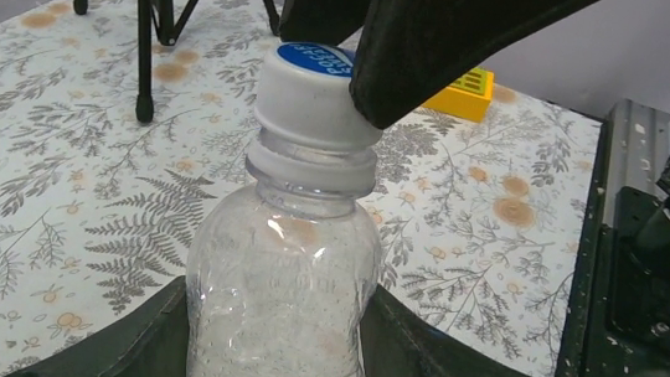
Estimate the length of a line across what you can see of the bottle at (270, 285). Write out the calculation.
Real span ≈ 4.8 cm
Endpoints: (187, 280), (372, 292)
Span in pixels = √((372 - 187)² + (292 - 280)²) = 185 px
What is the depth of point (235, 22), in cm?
66.3
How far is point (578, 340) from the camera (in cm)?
38.5
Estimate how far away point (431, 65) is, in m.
0.10
